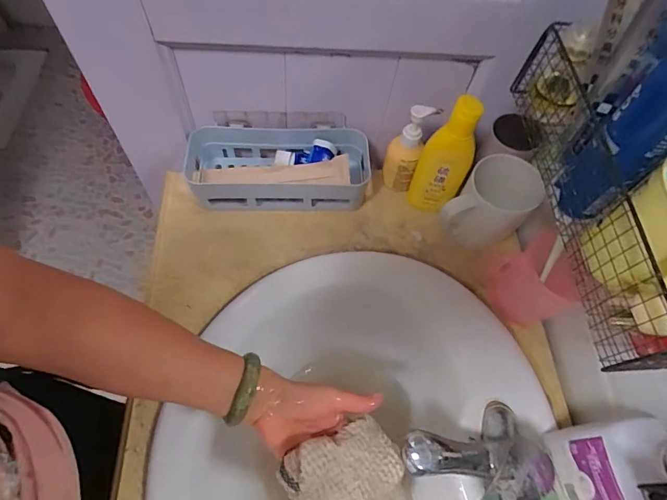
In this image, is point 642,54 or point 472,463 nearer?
point 642,54

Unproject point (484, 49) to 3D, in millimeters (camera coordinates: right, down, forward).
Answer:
(182, -241, 491)

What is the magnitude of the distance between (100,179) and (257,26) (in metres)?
1.106

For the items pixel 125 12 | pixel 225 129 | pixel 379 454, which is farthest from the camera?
pixel 225 129

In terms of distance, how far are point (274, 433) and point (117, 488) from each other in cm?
18.0

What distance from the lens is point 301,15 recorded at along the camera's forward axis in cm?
41.7

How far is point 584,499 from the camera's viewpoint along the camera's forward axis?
387 mm

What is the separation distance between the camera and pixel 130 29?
0.477 meters

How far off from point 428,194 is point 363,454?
346mm

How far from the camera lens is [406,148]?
1.835ft

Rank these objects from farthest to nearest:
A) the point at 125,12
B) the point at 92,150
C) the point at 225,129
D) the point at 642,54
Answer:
the point at 92,150
the point at 225,129
the point at 125,12
the point at 642,54

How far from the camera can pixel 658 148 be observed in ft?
0.978

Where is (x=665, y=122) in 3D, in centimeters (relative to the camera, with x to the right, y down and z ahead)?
(23.5, -9.0, 28.8)

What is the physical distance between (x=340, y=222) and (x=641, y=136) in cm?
35.8

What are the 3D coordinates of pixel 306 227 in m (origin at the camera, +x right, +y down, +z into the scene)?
(-0.038, -0.031, 0.574)

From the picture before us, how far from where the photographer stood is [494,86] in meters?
0.530

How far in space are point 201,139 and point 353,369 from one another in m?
0.389

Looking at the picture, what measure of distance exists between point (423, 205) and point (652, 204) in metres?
0.318

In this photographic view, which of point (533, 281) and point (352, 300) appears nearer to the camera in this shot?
point (533, 281)

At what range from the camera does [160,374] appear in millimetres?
338

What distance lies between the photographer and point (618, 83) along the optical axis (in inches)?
12.68

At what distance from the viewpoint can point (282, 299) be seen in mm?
523

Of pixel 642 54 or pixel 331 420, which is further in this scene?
pixel 331 420
